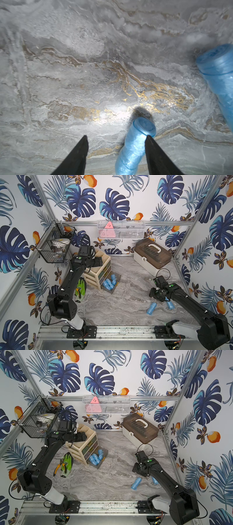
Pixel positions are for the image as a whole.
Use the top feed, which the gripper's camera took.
From the hand's current position, the roll located at column 134, row 146 is to the right.
Only counting the approach direction, the roll located at column 134, row 146 is forward of the fingertip plane by 3.3 centimeters.
